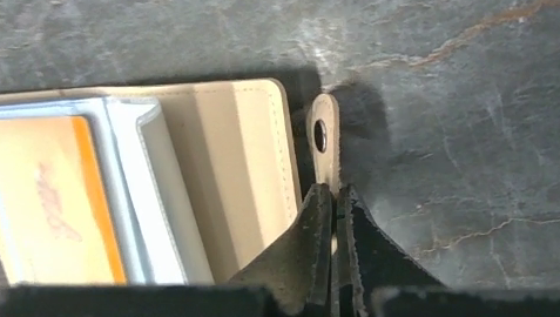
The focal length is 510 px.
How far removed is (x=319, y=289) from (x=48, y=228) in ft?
0.57

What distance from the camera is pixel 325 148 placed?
156mm

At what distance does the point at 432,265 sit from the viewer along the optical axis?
0.16 meters

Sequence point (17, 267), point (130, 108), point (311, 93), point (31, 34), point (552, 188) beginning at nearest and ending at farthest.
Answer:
point (552, 188) < point (311, 93) < point (130, 108) < point (31, 34) < point (17, 267)

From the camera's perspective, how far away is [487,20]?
0.13 meters

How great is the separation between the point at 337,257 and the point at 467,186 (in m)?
0.07

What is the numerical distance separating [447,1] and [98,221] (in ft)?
0.49

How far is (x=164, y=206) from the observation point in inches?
7.26

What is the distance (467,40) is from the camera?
0.13m

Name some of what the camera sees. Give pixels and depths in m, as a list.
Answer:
- orange-gold card (56, 200): 0.213 m

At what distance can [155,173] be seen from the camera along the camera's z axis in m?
0.18

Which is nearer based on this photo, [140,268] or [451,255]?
[451,255]

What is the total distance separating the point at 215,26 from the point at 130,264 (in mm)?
96

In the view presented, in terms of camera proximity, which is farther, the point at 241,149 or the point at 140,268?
the point at 140,268

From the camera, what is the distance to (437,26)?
0.13 meters

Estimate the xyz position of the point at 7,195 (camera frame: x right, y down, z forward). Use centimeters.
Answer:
(-11.3, 1.5, 22.7)

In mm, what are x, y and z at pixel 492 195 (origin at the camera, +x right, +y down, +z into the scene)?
(62, 11, 141)

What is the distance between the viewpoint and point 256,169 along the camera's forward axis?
6.78 inches
